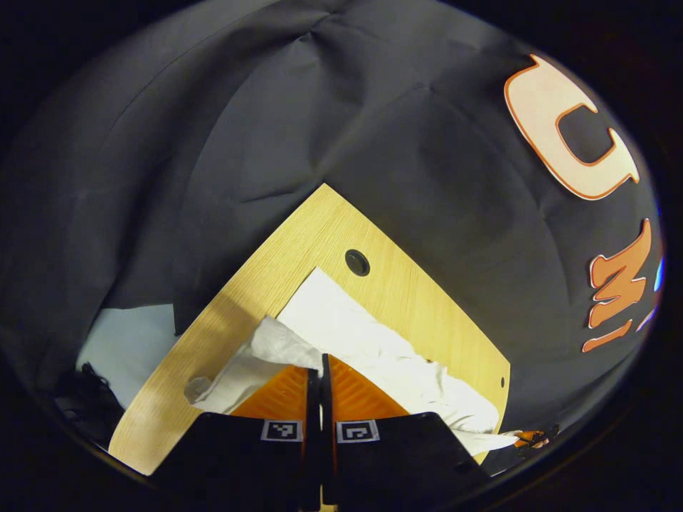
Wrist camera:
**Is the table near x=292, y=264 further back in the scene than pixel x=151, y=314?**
No

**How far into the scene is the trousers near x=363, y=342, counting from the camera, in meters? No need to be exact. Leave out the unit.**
0.31

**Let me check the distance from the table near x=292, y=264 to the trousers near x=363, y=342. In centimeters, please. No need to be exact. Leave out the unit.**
17

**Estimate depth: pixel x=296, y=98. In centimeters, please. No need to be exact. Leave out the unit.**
25

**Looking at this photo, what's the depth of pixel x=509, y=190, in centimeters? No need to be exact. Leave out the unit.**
32

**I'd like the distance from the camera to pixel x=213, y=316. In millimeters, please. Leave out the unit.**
207

